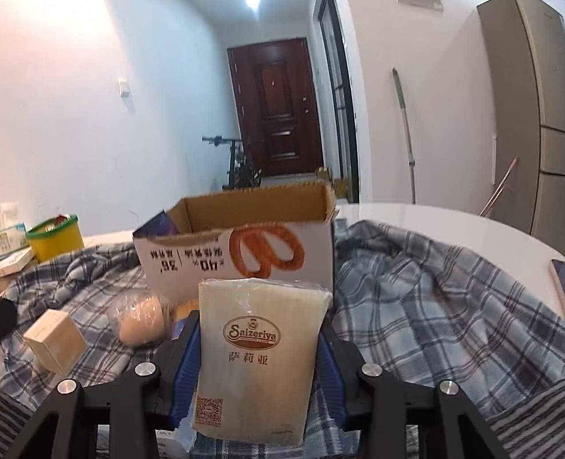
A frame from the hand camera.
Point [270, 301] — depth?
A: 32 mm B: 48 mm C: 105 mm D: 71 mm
C
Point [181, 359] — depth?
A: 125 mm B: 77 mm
B
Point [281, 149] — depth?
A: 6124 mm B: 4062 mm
B
